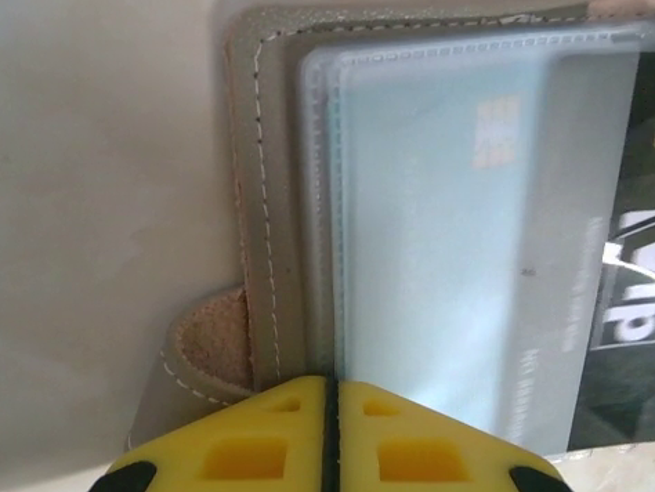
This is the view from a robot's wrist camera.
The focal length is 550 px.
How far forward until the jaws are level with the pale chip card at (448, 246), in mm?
6 mm
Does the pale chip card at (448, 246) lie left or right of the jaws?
Right
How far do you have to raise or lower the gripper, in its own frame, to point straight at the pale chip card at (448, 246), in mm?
Up 29 mm
